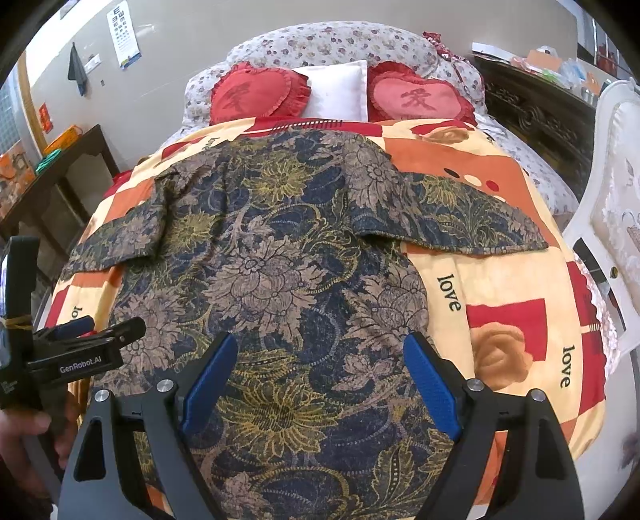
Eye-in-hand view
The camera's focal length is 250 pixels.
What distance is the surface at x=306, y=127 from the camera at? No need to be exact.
0.46 metres
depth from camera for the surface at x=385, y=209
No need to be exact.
0.28 metres
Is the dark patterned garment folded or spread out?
It is spread out flat on the bed.
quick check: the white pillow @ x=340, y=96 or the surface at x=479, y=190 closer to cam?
the surface at x=479, y=190
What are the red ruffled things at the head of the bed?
Two pillows
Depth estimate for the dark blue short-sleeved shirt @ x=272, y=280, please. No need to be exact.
0.27 metres
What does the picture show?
A gripper with blue-padded jaws is held over a dark floral garment laid on a bed with a colourful cover and red and white pillows.
